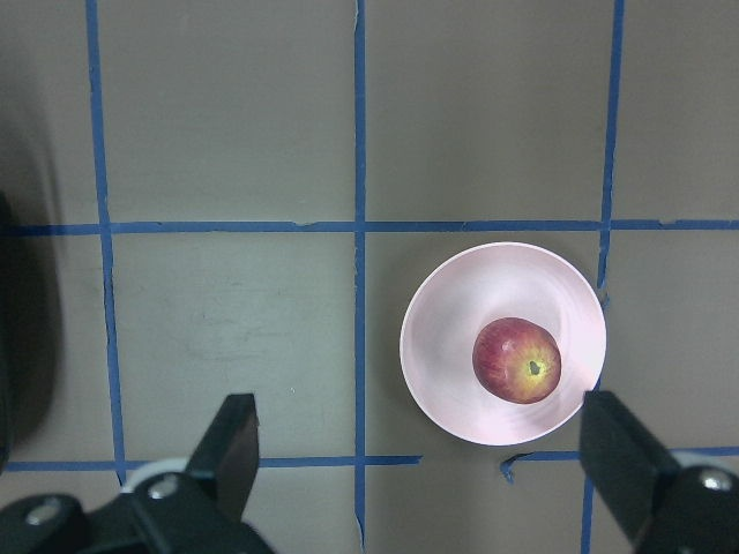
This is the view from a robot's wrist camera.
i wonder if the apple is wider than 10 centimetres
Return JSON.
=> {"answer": false}
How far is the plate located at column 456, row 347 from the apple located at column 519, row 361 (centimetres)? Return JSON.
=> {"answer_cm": 7.8}
